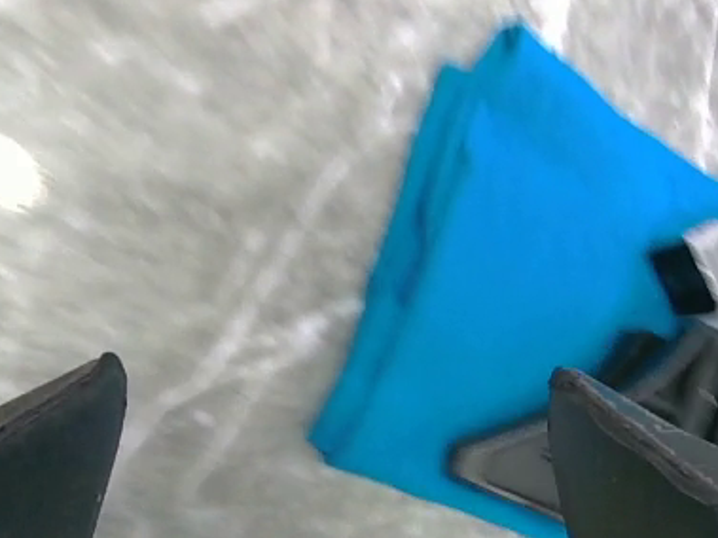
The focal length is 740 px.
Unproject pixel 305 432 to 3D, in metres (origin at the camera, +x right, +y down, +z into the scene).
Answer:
(-0.022, 0.069, 0.309)

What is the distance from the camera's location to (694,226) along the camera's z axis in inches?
15.46

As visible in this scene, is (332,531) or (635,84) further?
(635,84)

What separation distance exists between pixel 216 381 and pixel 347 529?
0.293 ft

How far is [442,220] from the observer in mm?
316

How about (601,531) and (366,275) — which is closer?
(601,531)

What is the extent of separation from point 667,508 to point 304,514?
9.43 inches

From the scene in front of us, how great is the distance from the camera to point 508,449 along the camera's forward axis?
0.301 m

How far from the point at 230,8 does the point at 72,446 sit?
0.217 meters

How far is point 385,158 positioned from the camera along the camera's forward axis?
1.073 ft

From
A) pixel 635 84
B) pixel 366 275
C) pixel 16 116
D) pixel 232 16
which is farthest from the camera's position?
pixel 635 84

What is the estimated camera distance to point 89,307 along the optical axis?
272 mm

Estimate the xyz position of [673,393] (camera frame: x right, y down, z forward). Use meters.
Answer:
(0.132, 0.052, 0.307)

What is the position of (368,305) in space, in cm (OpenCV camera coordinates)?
(0.4, 1.6, 31.3)

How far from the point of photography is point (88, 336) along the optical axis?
0.271 m

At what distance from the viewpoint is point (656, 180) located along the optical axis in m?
0.378

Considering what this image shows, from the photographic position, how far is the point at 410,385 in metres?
0.301

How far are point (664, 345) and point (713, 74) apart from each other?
189mm

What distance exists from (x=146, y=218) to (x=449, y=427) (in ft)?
0.500

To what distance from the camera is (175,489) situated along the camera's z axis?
0.936ft

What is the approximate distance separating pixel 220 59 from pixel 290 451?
0.528 ft

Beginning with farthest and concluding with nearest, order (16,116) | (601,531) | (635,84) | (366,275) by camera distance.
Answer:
(635,84), (366,275), (16,116), (601,531)
